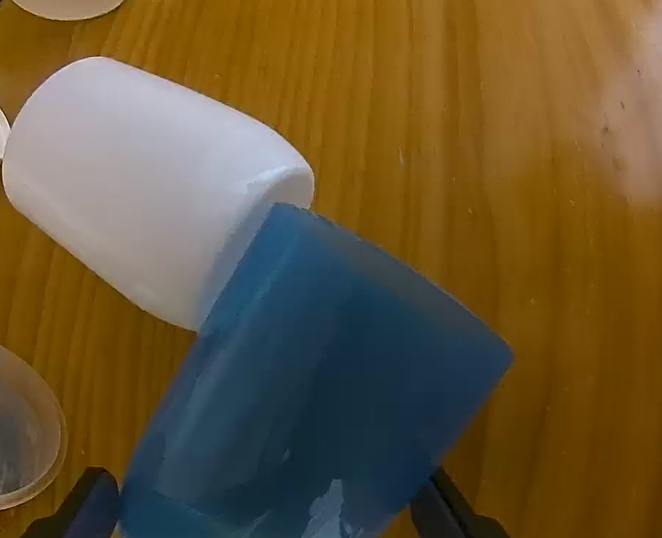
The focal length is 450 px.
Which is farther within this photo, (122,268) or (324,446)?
(122,268)

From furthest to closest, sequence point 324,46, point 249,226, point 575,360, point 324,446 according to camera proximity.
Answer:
point 324,46 → point 575,360 → point 249,226 → point 324,446

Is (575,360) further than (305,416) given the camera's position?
Yes

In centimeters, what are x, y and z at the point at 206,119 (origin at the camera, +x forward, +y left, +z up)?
(11.8, 3.3, 4.3)

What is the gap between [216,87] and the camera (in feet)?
0.553

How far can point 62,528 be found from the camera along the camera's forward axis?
0.068 meters

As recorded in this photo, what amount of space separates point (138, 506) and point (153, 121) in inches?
4.06

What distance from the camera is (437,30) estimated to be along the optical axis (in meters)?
0.159

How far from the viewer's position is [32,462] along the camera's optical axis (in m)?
0.122

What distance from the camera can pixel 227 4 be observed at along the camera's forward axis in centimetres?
17.8

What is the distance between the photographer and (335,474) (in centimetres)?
8.0

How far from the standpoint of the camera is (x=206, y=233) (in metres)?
0.103

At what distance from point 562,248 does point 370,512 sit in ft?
0.347

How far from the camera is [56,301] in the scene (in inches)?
6.40

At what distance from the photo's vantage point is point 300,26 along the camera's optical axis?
16.8 centimetres

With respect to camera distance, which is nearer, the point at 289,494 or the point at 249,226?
the point at 289,494

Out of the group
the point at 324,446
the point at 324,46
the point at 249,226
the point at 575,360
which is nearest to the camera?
the point at 324,446

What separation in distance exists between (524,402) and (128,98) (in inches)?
6.03

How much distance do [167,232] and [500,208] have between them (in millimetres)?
105

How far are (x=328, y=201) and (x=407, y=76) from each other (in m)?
0.059

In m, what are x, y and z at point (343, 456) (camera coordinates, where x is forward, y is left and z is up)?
(0.080, -0.003, -0.035)

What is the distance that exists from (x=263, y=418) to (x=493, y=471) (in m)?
0.088

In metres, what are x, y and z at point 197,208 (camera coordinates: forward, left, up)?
(0.105, 0.032, 0.015)
